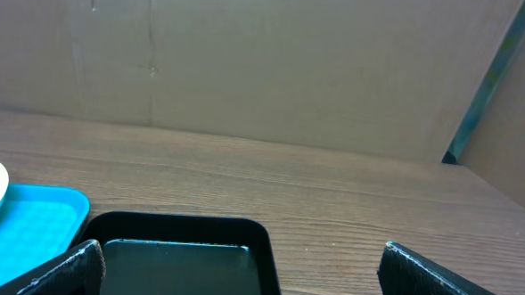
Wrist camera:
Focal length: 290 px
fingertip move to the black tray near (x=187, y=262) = 5.7 centimeters to the left, 16.4 centimeters down, 15.8 centimeters forward
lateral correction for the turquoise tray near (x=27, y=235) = left
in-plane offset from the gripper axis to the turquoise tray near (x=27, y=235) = 23.5 centimeters to the left, 14.4 centimeters down
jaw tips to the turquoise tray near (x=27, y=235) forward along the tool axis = 17.4 centimeters
